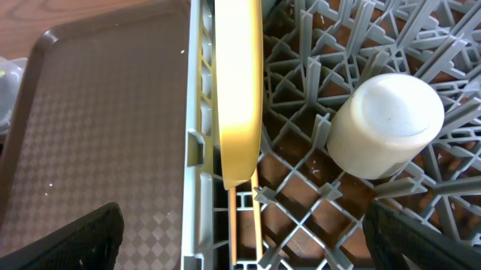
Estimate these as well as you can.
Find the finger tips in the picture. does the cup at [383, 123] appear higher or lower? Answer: Higher
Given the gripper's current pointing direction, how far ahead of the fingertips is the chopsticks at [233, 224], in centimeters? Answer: 12.0 cm
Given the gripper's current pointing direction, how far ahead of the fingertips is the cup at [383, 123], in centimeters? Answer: 8.1 cm
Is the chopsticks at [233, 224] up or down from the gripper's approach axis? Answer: Down
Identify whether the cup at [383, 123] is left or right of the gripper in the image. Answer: Right
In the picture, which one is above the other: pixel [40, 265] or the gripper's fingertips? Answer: The gripper's fingertips
